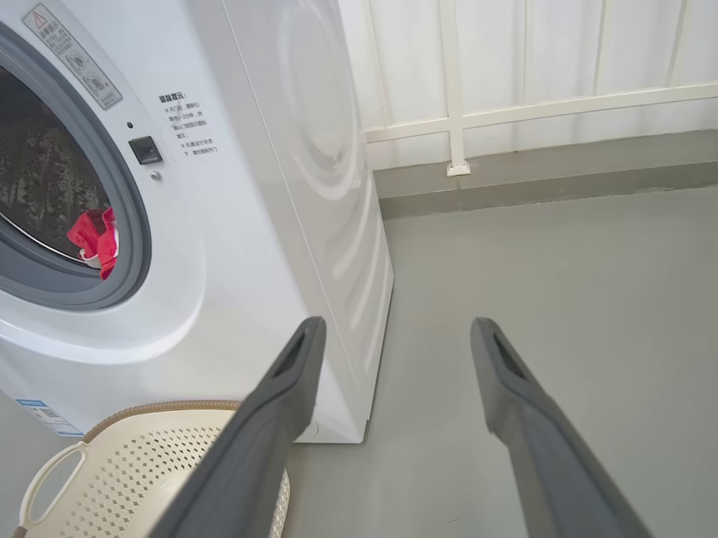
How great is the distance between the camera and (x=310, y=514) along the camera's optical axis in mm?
454

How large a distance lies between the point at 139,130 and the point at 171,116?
0.050 metres

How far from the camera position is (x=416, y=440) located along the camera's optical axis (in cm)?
48.9

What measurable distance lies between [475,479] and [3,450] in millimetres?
850

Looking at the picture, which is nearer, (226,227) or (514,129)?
(226,227)

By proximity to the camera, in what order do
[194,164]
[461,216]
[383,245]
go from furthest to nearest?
1. [461,216]
2. [383,245]
3. [194,164]

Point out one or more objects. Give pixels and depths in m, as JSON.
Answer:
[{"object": "low grey kerb", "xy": [581, 168], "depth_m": 0.856}]

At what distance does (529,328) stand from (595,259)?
222 millimetres

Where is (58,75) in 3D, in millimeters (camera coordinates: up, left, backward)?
(145, 225, -280)

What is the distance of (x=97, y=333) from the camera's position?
46.7 centimetres

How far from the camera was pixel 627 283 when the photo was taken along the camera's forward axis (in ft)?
1.959

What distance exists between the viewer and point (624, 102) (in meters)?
0.819

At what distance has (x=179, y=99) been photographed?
0.838 feet

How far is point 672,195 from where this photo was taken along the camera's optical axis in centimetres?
76.0

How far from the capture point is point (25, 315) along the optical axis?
47.0 centimetres

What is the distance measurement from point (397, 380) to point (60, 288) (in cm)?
45.7

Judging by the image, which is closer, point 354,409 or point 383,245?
point 354,409

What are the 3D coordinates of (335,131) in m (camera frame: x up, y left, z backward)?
(0.174, 0.030, -0.466)
